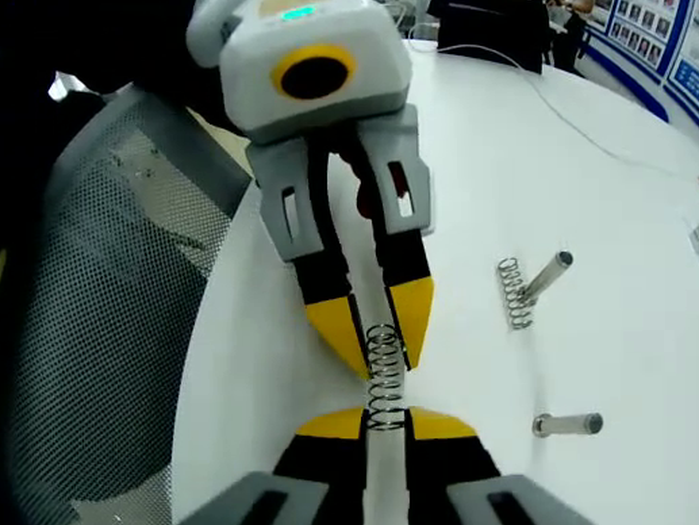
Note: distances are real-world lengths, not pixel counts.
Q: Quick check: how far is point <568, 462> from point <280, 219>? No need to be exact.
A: 9 inches
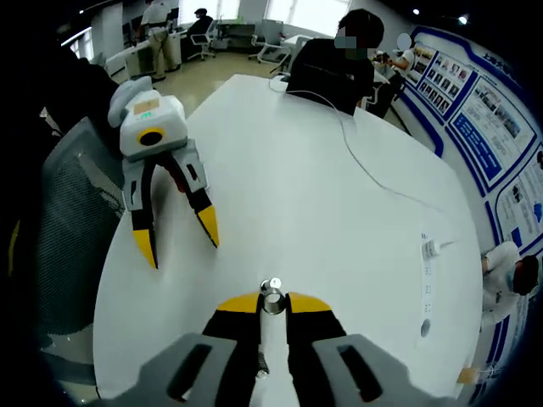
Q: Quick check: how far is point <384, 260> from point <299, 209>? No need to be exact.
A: 7 inches
